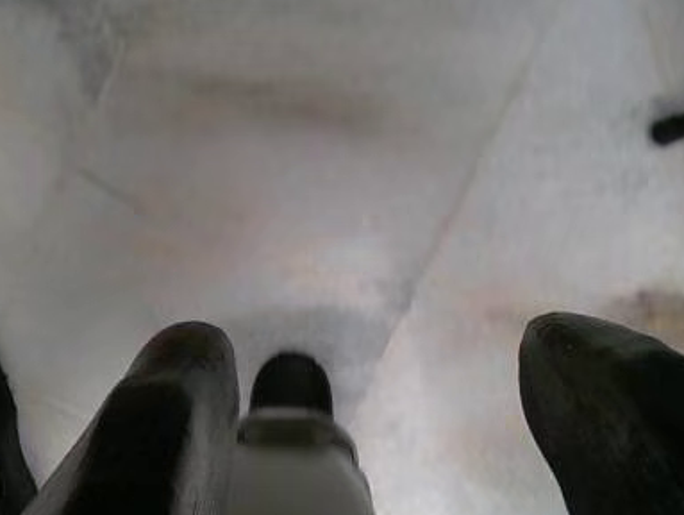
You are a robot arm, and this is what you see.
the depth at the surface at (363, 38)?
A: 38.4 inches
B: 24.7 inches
B
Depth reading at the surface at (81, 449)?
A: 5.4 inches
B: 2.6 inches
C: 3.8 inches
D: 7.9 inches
B
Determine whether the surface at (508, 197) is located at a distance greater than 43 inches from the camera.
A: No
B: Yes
A
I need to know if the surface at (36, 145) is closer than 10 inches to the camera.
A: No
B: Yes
A
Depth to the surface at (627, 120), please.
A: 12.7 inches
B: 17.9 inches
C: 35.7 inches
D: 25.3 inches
D
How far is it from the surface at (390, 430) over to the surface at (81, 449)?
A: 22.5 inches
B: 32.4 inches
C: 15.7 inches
A
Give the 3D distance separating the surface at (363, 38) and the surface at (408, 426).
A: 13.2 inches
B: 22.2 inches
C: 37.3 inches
A
